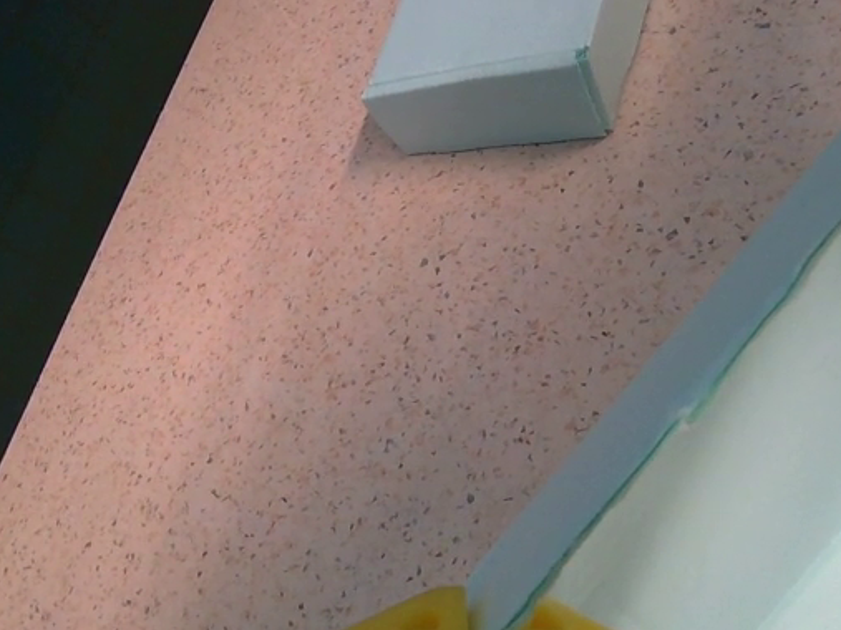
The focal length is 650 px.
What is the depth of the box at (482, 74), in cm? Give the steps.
Physical span: about 10.7 cm
Opposite edges: (374, 74), (626, 74)
Span in pixels = 626 - 374 = 252 px
Distance = focal length * physical span / span in pixels = 650 * 10.7 / 252 = 27.6 cm
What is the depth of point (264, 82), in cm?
39.6
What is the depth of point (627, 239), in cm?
24.5
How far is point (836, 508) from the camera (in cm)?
17.2
